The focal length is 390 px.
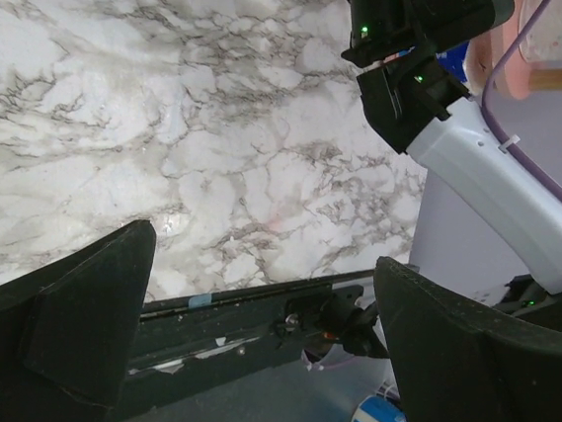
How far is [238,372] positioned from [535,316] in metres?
0.398

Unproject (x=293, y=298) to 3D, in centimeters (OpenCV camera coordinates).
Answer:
(2.0, 14.0, 61.6)

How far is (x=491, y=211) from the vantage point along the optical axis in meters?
0.340

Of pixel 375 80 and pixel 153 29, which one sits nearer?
pixel 375 80

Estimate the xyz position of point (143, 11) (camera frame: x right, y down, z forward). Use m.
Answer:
(-0.134, -0.194, 0.375)

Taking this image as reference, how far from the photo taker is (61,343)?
0.085 m

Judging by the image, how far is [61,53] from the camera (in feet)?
1.103

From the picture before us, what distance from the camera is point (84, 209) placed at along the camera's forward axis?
1.236 ft

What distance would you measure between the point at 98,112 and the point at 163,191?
10.5 centimetres

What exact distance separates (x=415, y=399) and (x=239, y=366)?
0.502 meters

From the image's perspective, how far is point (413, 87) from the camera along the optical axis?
332 millimetres

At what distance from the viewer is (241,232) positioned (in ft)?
1.700

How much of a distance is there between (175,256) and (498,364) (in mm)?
424

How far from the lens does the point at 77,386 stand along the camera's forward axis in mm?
92

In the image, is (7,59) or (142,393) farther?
(142,393)

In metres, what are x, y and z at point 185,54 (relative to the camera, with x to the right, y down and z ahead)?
(-0.103, -0.167, 0.413)

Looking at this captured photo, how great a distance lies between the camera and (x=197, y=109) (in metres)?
0.435

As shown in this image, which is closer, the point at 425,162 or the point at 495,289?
the point at 425,162

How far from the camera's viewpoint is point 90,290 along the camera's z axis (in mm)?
100

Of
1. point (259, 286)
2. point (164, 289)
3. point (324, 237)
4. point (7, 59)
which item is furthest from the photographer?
point (324, 237)

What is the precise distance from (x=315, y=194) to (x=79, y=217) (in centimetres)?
33.9

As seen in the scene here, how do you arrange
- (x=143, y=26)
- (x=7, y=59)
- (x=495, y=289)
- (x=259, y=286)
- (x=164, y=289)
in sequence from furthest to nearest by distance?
(x=259, y=286) → (x=164, y=289) → (x=495, y=289) → (x=143, y=26) → (x=7, y=59)

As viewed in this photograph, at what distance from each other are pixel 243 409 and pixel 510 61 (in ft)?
2.045
